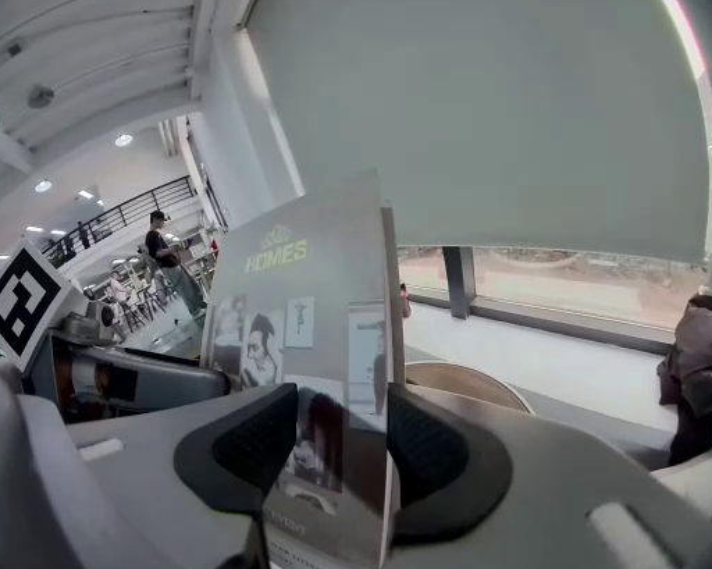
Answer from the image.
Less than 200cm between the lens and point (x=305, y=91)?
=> Yes
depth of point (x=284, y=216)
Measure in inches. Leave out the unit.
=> 5.3
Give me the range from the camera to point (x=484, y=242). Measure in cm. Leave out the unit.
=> 63.7
